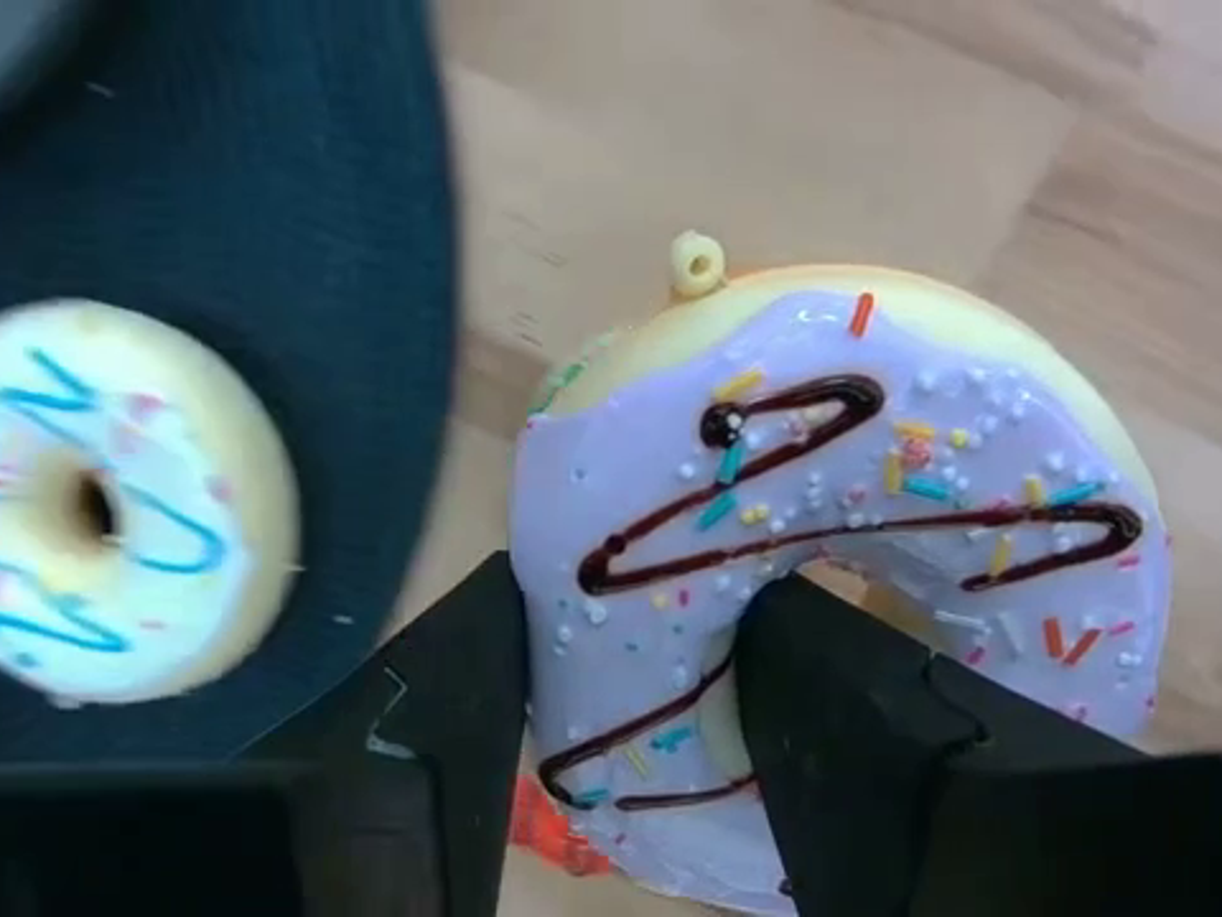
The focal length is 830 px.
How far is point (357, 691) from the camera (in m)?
0.069
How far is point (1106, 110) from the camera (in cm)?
14.4
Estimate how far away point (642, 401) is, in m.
0.087
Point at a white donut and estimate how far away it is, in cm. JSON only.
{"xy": [136, 546], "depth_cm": 15.9}
